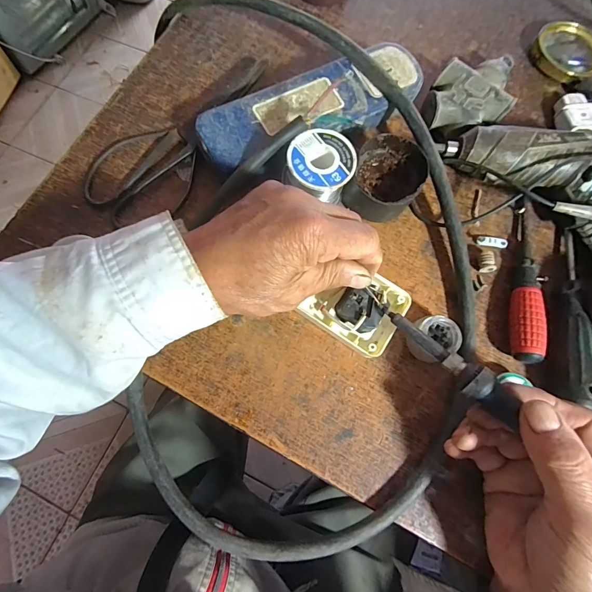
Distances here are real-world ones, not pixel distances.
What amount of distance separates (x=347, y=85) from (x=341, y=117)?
0.106 ft

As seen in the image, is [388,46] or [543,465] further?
[388,46]

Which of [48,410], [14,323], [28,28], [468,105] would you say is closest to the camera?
[14,323]

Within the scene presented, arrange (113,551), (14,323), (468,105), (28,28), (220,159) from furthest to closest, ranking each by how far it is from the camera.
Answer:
(28,28), (113,551), (468,105), (220,159), (14,323)

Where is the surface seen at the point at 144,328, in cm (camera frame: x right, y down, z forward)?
(-9.3, 1.9, 20.2)

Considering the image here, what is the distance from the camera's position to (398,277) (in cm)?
30.7

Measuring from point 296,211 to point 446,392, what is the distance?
0.185 m

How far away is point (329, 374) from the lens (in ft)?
0.913

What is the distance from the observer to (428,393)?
28.5 cm

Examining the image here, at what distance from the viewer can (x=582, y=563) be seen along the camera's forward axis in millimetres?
191

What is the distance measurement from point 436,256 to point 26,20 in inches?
66.41

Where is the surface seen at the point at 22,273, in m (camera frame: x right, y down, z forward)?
(-0.166, -0.014, 0.194)

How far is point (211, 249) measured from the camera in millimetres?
207

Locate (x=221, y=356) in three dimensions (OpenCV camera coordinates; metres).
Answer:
(-0.061, 0.048, 0.270)

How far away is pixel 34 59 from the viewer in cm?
116.0

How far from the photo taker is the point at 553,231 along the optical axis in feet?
1.108

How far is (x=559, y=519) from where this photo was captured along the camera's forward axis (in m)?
0.199

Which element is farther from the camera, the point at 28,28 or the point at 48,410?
the point at 28,28

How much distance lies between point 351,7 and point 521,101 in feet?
0.646

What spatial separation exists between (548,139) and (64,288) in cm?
37.2

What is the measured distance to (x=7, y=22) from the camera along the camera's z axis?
1.099 m

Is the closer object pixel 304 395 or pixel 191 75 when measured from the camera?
pixel 304 395

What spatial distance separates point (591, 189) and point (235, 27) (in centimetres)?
35.2
